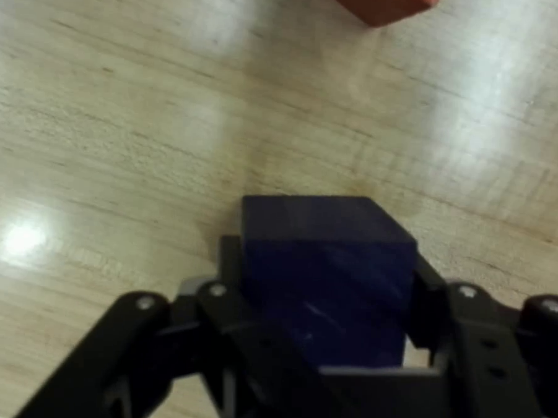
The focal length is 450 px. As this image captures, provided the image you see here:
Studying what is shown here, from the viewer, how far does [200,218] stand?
18.2 cm

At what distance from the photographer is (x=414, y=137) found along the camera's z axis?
179 mm

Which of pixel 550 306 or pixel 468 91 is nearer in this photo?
pixel 550 306

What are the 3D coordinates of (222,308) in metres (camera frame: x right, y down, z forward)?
(-0.014, 0.025, 0.113)

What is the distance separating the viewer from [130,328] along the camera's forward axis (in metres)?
0.101

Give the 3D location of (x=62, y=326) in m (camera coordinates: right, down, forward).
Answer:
(-0.095, 0.052, 0.191)

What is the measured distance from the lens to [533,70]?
0.577ft

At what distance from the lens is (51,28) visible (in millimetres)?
157

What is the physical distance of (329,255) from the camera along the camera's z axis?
0.134m

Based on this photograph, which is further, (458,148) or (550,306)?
(458,148)

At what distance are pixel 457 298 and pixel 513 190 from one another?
84mm

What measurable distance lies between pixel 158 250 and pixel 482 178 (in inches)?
5.19

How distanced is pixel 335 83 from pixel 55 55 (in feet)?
0.339

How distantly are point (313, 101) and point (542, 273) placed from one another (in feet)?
0.397

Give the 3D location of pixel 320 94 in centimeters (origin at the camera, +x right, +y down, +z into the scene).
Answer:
(1.5, -4.3, 17.2)

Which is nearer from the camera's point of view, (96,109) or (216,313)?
(216,313)

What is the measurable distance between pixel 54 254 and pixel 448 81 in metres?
0.169

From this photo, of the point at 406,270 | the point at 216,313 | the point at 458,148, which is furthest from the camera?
the point at 458,148

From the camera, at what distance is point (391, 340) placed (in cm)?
14.0

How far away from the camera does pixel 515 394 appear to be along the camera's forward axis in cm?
8.3

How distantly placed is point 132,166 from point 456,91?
0.125 meters

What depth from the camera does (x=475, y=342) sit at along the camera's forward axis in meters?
0.099

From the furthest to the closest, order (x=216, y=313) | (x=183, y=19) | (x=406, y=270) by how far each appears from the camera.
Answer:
(x=183, y=19) → (x=406, y=270) → (x=216, y=313)
